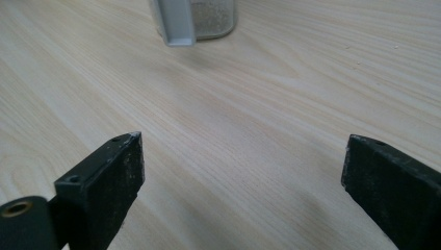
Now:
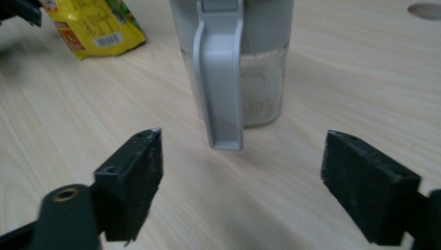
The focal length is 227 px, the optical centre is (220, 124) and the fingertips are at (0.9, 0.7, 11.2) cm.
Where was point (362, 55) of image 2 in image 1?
out of view
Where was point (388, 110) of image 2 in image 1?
[331, 23]
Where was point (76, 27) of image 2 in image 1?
out of view
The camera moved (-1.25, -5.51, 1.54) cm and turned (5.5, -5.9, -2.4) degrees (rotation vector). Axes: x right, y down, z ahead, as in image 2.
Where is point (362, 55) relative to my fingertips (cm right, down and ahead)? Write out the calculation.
In image 1: out of view, so can't triangulate
Depth by eye ≈ 23.2 cm
Right of the camera ≈ 14.7 cm
Down from the camera ≈ -7.1 cm
From the fingertips = (right, down, depth) − fingertips = (14.7, -7.1, 23.2) − (0.9, 0.7, 11.2) = (13.8, -7.8, 12.0) cm
Would the fingertips close on that exact spot? no
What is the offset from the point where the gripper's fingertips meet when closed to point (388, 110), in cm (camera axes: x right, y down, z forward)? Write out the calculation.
In image 1: (331, 23)
Lens distortion: small
Without the rotation = (331, 23) rotated by (-5.5, 5.9, 2.4) degrees = (361, 48)
Disparity in y = 48 − 110 = -62 px
Pixels from centre = 48 − 124 = -76 px
Depth = (focal length × move down − pixels from centre × move ahead) ÷ disparity = (227 × (-5.51) − (-76) × 1.54) ÷ (-62) = (-1250.77 − (-117.04)) ÷ (-62) = -1133.73 ÷ (-62) = 18.3 cm
Right of the camera = (x − centre x) × depth ÷ focal length = (388 − 220) × 18.3 ÷ 227 = 13.5 cm
Down from the camera = (y − centre y) × depth ÷ focal length = (110 − 124) × 18.3 ÷ 227 = -1.1 cm
From the fingertips = (right, down, depth) − fingertips = (13.5, -1.1, 18.3) − (0.9, 0.7, 11.2) = (12.6, -1.8, 7.1) cm
Would the fingertips close on that exact spot? no
